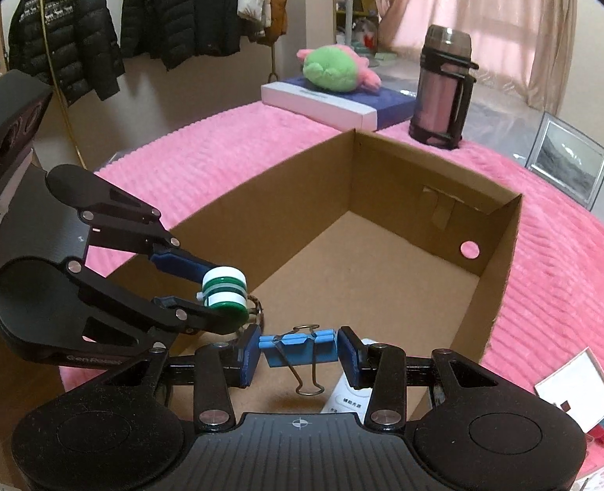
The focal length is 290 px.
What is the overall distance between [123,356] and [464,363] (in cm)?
12.8

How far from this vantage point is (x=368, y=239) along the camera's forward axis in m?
0.368

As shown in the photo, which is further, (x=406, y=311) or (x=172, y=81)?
(x=172, y=81)

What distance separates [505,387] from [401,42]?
7.882ft

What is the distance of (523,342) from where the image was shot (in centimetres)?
24.5

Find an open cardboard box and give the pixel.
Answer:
(500, 274)

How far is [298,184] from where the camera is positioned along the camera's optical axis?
29.8 centimetres

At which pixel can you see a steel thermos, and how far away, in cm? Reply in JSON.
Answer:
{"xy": [441, 87], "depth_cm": 50.9}

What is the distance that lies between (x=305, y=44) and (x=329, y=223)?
67.11 inches

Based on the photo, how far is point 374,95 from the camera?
0.683 m

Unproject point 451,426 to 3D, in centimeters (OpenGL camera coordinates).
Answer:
(3.1, -3.7, -4.6)

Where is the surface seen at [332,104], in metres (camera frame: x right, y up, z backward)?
(0.070, 0.325, -0.620)

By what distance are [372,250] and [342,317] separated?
0.105 metres

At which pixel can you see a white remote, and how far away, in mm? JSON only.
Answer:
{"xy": [347, 401], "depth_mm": 212}

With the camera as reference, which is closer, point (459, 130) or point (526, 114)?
point (459, 130)

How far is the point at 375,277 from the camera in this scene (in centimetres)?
32.2

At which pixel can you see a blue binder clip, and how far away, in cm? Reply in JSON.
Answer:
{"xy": [298, 349], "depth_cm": 12.9}

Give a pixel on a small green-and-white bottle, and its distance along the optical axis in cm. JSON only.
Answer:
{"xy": [225, 290], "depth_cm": 17.5}

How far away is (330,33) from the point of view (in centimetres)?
159.6

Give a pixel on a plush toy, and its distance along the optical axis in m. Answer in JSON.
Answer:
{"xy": [334, 68], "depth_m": 0.626}

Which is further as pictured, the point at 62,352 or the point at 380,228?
the point at 380,228

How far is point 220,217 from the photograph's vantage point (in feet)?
0.769

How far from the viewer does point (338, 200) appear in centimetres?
37.6
